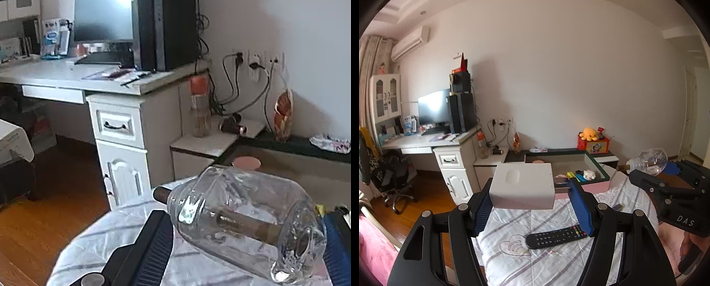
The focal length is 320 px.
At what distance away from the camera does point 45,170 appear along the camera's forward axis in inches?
85.26

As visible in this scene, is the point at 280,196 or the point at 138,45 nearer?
the point at 280,196

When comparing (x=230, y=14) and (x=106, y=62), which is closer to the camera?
(x=230, y=14)

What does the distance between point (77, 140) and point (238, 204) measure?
243.5 centimetres

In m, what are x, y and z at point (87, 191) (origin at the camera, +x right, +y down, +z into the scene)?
(-0.531, 0.285, 1.887)

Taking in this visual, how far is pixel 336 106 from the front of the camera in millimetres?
1277

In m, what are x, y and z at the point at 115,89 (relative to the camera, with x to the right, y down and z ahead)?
(-0.231, -0.200, 1.211)

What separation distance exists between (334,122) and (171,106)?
722 mm

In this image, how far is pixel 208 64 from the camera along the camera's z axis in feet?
5.061

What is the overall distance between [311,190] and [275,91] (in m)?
0.995

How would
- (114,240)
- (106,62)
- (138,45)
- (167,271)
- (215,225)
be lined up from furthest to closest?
(106,62) > (138,45) > (114,240) > (167,271) > (215,225)

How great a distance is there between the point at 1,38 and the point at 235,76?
5.878 feet

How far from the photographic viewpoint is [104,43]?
1855 millimetres

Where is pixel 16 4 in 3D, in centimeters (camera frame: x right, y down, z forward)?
(-120.6, -96.2, 200.0)

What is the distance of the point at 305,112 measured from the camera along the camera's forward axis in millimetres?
1372

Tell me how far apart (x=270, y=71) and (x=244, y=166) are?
1.035 meters

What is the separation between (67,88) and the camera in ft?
4.538

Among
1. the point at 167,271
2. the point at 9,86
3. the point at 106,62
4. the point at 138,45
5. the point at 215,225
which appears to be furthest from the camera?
the point at 9,86

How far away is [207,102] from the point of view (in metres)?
1.357

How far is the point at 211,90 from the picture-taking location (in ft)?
5.191

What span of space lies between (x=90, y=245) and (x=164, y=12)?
3.437ft

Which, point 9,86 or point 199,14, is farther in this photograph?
point 9,86

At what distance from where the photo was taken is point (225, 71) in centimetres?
150.9
